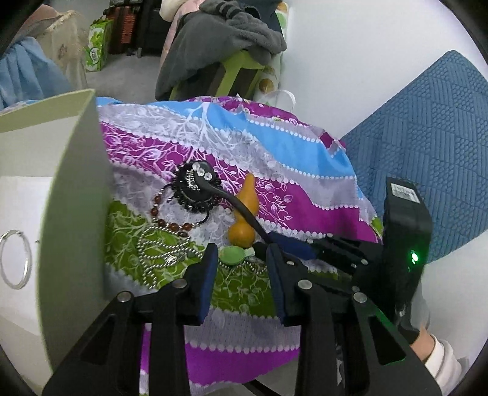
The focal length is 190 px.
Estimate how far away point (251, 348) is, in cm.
14.2
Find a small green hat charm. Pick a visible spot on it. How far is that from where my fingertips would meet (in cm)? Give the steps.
Where the fingertips would meet: pixel (241, 249), depth ≈ 13.1 cm
Small green hat charm: pixel (233, 254), depth ≈ 17.6 cm
Ahead = object depth − fingertip depth = 17.6 − 13.1 = 4.5 cm
Right of the fingertips ≈ -0.8 cm
Down from the fingertips ≈ 1.7 cm
Total distance = √(ahead² + right² + down²) = √(4.5² + (-0.8)² + 1.7²) = 4.9 cm
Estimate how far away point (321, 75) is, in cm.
49.2
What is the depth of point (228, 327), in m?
0.144
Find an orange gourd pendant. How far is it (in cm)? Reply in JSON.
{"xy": [241, 221], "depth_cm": 18.9}
